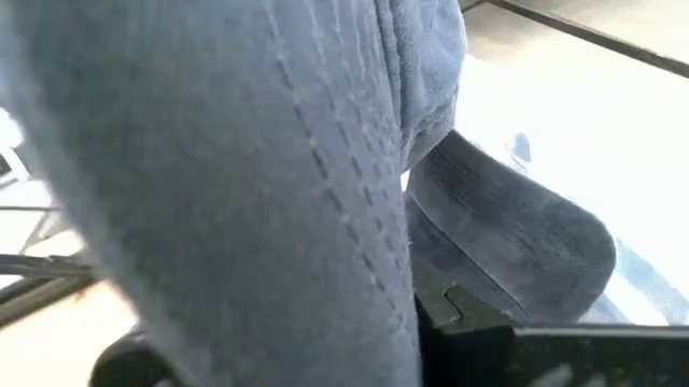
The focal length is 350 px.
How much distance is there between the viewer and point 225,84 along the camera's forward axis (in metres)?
0.05

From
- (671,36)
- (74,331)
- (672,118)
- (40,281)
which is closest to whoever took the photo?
(74,331)

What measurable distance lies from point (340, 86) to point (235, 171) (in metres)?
0.03

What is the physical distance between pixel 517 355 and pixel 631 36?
2.44 m

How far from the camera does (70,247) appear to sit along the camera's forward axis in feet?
1.98

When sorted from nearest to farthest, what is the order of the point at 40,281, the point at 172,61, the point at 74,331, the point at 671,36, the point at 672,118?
1. the point at 172,61
2. the point at 74,331
3. the point at 40,281
4. the point at 672,118
5. the point at 671,36

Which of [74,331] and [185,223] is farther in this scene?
[74,331]

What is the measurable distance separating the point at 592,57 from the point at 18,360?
2359 millimetres

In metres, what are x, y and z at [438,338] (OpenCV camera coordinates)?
(0.014, 0.024, 0.057)

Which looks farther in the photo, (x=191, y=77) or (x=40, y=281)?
(x=40, y=281)

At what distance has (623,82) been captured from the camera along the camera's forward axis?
5.233 ft

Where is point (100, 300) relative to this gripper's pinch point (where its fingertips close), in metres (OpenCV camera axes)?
(-0.351, 0.127, 0.358)

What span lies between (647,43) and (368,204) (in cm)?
233.6

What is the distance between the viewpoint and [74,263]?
484mm

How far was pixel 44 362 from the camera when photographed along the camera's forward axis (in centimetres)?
42.3

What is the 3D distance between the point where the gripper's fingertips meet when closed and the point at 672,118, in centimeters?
179.6

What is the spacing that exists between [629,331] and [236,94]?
53mm

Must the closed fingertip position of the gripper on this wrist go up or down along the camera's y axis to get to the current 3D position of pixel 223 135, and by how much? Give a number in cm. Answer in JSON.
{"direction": "up", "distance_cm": 2.6}

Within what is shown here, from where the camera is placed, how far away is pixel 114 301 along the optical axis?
0.46 metres

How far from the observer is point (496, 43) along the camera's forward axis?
2.26 metres

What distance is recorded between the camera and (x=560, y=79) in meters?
1.77

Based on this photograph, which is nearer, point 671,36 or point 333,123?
point 333,123

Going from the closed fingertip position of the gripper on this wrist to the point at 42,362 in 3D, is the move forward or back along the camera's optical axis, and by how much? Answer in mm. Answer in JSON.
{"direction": "forward", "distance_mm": 314}

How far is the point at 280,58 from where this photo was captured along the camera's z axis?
52 millimetres

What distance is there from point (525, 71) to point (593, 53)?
332 mm

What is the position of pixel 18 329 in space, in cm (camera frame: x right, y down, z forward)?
(-47.5, 19.4, 49.2)

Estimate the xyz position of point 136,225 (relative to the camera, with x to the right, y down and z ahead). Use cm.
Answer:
(-2.6, 0.4, 4.1)
